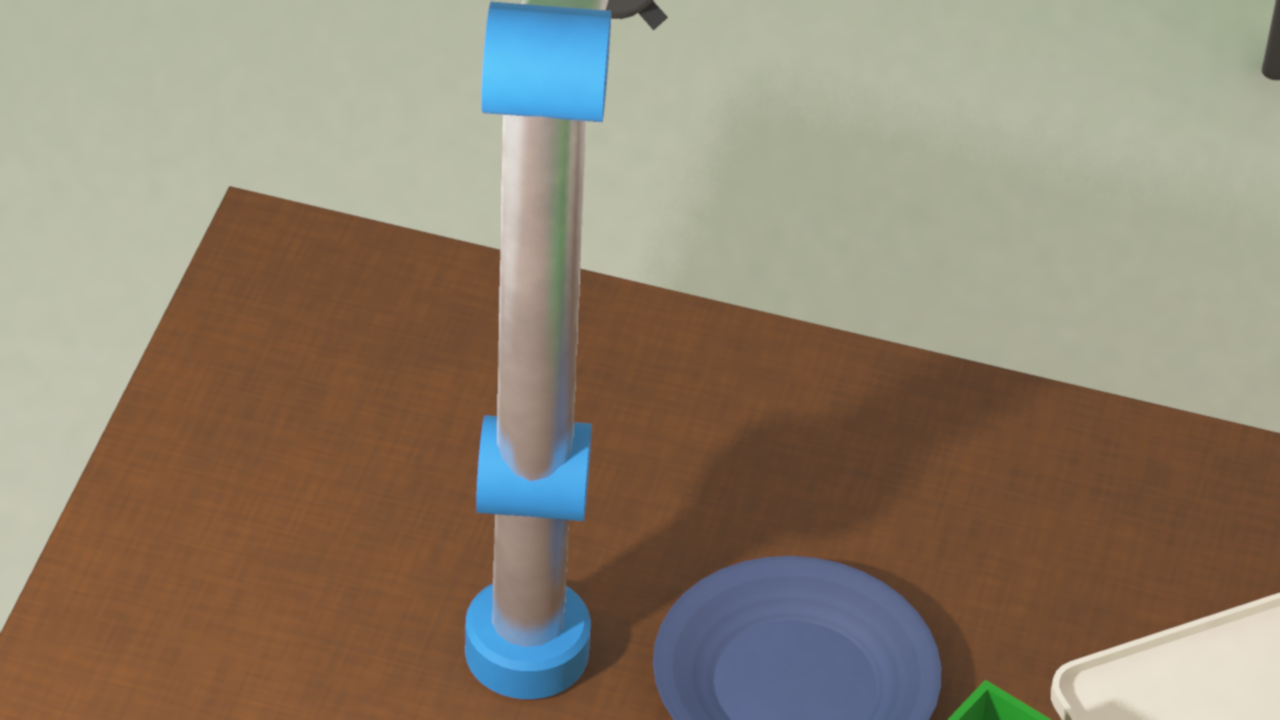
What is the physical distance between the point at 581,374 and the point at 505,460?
0.330 meters

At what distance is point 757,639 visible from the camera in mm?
2675

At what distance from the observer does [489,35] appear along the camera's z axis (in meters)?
2.225

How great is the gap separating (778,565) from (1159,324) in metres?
1.451

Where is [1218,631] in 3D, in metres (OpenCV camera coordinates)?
(0.365, 0.171, 2.698)

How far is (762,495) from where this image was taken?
9.068ft

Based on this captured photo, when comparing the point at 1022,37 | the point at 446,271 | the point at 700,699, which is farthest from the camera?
the point at 1022,37

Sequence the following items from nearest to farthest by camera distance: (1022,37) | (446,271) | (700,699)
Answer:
1. (700,699)
2. (446,271)
3. (1022,37)

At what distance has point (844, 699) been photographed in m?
2.645

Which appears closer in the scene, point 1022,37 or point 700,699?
point 700,699

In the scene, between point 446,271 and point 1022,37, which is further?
point 1022,37

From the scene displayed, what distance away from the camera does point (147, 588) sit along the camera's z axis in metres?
2.687

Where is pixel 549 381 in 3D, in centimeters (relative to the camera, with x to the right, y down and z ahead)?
(-5.2, 1.2, 243.6)

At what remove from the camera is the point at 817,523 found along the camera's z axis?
2750 mm

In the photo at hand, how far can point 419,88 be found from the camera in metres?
4.261

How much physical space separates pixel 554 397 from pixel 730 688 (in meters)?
0.288

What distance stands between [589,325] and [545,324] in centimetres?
46.9

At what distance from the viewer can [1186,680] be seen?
2669 millimetres

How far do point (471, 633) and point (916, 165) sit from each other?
166.9cm

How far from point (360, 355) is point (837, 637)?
0.388 meters

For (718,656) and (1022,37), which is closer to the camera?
(718,656)

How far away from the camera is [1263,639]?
2.695 meters

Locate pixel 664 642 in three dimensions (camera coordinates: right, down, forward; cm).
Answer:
(1.5, 17.5, 265.0)
